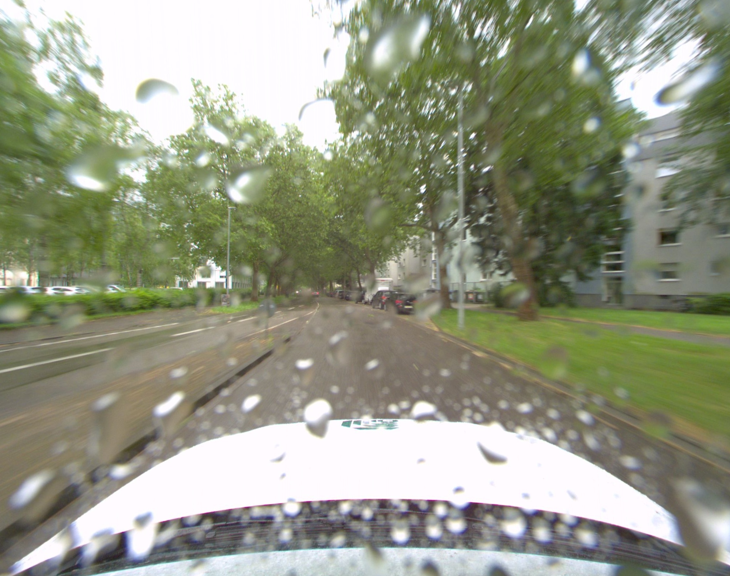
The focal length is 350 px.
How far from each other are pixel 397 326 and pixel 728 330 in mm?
10537

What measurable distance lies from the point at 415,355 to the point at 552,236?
18.2 metres

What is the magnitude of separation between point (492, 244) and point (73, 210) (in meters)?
25.3

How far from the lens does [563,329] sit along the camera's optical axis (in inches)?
426

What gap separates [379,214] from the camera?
79.5 feet

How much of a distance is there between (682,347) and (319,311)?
753 inches

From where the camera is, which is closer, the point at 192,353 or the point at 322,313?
the point at 192,353

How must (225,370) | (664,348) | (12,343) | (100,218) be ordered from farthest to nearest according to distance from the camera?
(100,218)
(12,343)
(664,348)
(225,370)

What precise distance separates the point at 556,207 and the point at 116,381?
22205mm

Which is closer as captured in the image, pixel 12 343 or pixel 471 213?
pixel 12 343

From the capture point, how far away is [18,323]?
14098mm

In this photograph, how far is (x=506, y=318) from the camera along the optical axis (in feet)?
46.7

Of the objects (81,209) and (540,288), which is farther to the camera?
(540,288)

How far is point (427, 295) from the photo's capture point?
85.1ft

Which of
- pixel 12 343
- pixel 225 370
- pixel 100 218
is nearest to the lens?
pixel 225 370

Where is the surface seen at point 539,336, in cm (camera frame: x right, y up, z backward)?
(481, -132, -960)

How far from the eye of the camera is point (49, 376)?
6.13 meters

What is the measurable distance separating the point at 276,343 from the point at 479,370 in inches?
210

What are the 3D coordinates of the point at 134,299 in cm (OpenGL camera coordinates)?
(-1486, -73, -2245)

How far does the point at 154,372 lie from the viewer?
5.93 meters

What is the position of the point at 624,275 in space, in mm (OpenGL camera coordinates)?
(22415, 1088, -30046)

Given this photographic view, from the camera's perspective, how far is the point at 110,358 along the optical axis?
7.75 m

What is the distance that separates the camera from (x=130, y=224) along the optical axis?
30.2 meters
